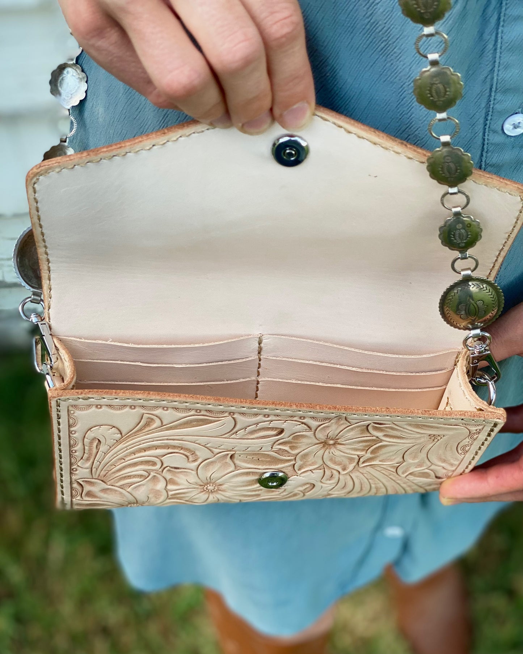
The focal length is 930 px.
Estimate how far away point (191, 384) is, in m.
0.46
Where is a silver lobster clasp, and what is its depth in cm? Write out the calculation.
Position in the image: (484, 358)
Opposite edges: (474, 329), (493, 404)
Span in the image = √((493 - 474)² + (404 - 329)²) = 77 px
Physical span ≈ 3.6 cm
Depth = focal length × physical span / span in the image = 930 × 3.6 / 77 = 43.5 cm
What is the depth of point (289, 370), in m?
0.46
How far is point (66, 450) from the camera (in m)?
0.42
